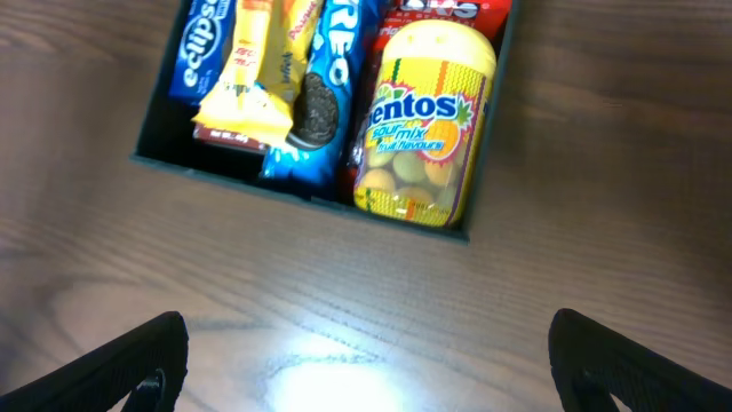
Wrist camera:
gripper approach distance the blue cookie packet at <199, 63>:
0.159 m
wrist-cam vertical offset from the gripper axis to the blue cookie packet at <199, 63>:
up: 0.056 m
offset from gripper axis to the yellow packet at <249, 98>:
left: 0.059 m and up: 0.041 m
fingers to the yellow packet at <249, 98> forward along the approach axis:
0.124 m
lateral correction for the blue cookie packet at <199, 63>:
left: 0.097 m
